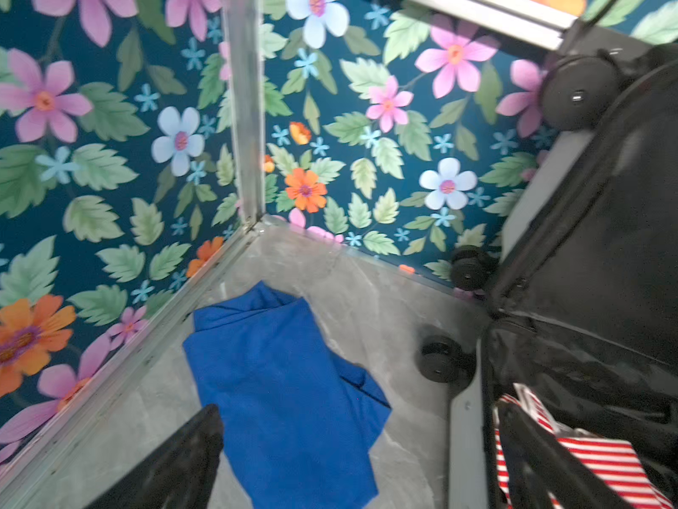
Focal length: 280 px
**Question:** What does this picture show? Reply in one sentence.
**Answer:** A folded blue cloth lies on a grey surface in front of dark blue floral walls, with an open black-lined case holding a red and white striped cloth on the right.

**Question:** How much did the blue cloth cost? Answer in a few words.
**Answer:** Can't tell from the photo.

**Question:** The blue cloth located at (281, 396), left or right of the fingertips, and how much, in cm?
**Answer:** Left by 10.3 cm.

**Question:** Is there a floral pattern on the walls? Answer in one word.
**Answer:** Yes

